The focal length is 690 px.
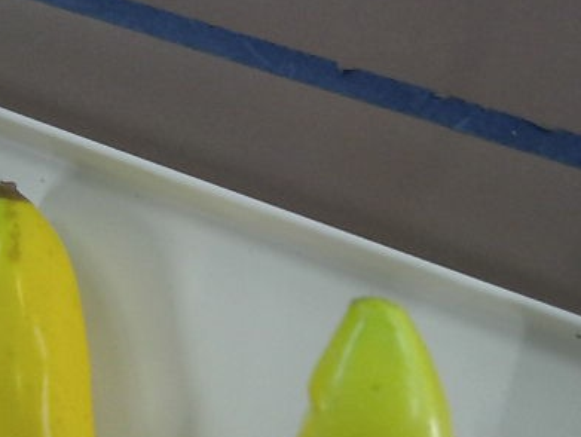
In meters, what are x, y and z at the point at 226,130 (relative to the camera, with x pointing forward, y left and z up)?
(0.225, 0.021, 0.029)

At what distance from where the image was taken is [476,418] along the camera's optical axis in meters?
0.199

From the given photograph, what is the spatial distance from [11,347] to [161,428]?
53mm

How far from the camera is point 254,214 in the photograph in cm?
21.4

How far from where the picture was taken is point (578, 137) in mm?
207

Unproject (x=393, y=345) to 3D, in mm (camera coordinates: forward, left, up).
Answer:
(129, -19, -24)

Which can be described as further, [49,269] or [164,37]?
[164,37]

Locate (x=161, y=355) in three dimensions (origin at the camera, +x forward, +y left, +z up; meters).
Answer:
(0.217, 0.040, -0.043)

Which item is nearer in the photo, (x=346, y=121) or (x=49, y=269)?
(x=49, y=269)

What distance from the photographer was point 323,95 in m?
0.221

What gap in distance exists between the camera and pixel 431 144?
21.4 centimetres

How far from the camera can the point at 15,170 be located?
23.2cm

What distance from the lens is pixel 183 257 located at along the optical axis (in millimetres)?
219

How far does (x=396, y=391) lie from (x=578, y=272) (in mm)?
102

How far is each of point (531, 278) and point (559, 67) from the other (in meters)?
0.065

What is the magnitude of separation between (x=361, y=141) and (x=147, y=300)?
84mm

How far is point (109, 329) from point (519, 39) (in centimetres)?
15.7

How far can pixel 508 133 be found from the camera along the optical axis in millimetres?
211

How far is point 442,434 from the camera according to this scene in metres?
0.128

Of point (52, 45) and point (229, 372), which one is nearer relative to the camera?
point (229, 372)

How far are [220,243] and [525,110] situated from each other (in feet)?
0.336
